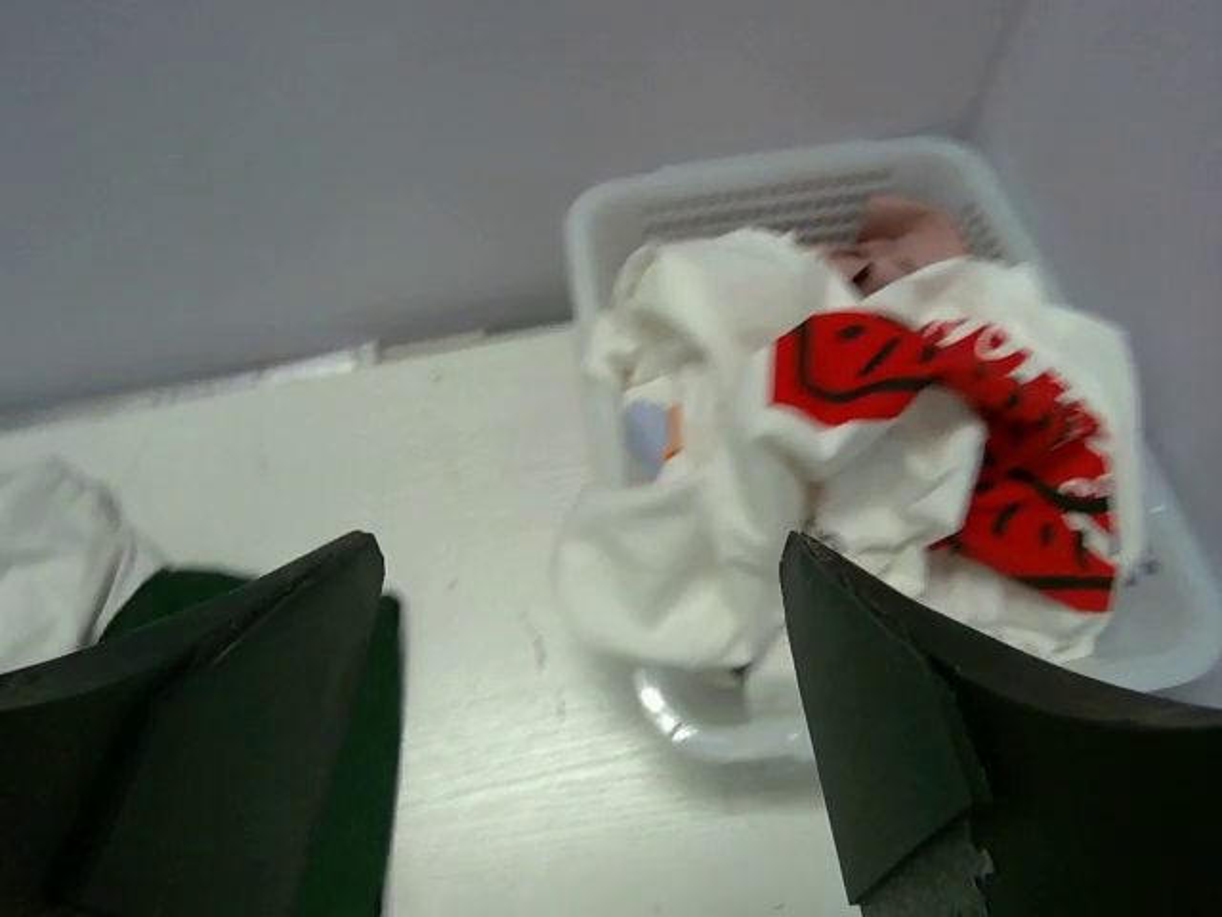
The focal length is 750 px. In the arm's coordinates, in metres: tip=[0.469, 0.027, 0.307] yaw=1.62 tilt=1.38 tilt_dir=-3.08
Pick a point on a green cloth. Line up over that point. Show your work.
Green cloth: at (350, 851)
Spot straight below the gripper: (642, 756)
Offset right in the picture ≈ -0.157 m
Offset up in the picture ≈ -0.048 m
Picture right, in the arm's axes = (cos(yaw), sin(yaw)) = (cos(1.62), sin(1.62)) = (-0.049, 0.999)
Picture up, in the arm's axes = (-sin(yaw), cos(yaw)) = (-0.999, -0.049)
Move = offset right × picture right + offset up × picture up = -0.157 × (-0.049, 0.999) + (-0.048) × (-0.999, -0.049) = (0.056, -0.154) m
Goal = tip + move = (0.469, 0.027) + (0.056, -0.154) = (0.525, -0.127) m
Distance to move = √(0.056² + (-0.154)²) = 0.164 m
Lined up before the move (within 0.02 m)? 0.164 ≥ 0.02, so no
